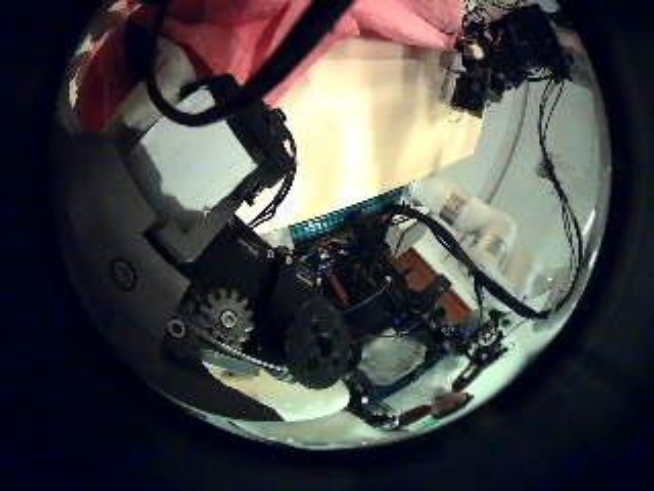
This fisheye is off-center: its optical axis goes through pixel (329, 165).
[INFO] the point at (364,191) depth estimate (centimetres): 27.4
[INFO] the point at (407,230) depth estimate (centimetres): 102.4
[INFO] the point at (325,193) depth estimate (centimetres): 23.6
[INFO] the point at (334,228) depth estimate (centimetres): 36.7
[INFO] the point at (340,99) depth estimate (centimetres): 17.6
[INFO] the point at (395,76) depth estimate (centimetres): 19.2
